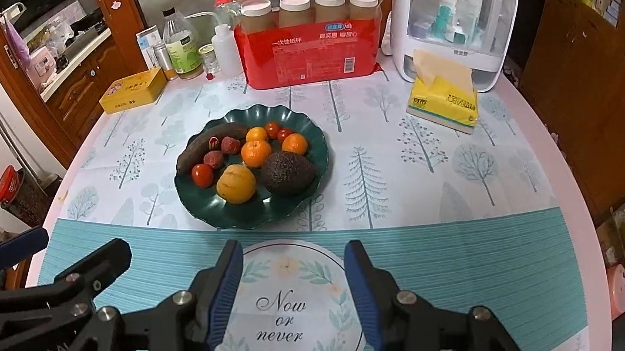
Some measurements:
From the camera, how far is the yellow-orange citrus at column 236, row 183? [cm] 34.1 cm.
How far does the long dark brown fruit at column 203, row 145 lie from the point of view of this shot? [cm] 40.7 cm.
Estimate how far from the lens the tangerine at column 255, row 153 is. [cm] 38.6 cm.
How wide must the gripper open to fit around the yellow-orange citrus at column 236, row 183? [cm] 5.2 cm.
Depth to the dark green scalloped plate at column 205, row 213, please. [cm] 35.7 cm.
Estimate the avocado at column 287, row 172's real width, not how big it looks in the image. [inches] 2.6 in.
